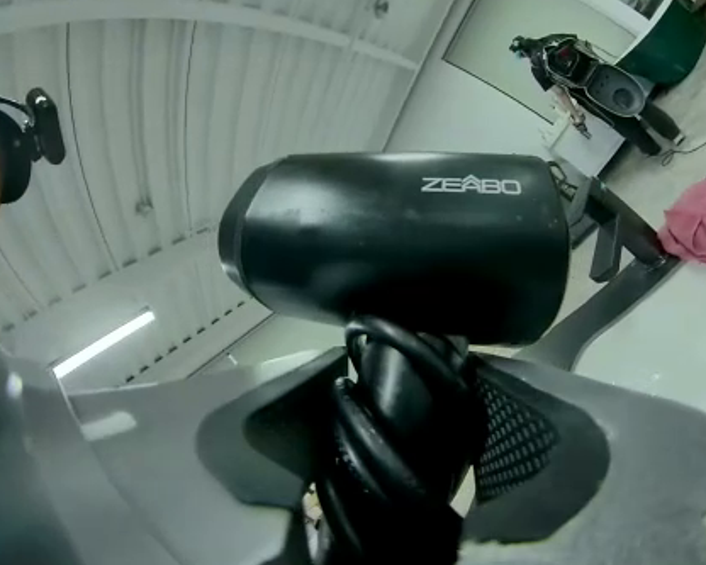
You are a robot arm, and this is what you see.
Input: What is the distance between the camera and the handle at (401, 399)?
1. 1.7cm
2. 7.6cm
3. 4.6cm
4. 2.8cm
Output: 2.
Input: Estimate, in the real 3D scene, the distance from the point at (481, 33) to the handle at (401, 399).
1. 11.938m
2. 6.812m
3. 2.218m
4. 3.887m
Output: 4.
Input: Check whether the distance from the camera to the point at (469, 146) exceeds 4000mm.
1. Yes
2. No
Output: 2.
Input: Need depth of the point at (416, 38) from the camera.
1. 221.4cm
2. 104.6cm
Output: 1.
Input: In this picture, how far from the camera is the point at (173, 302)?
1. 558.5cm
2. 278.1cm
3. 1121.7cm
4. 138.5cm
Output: 2.
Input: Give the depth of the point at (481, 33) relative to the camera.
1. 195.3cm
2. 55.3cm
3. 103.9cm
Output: 1.
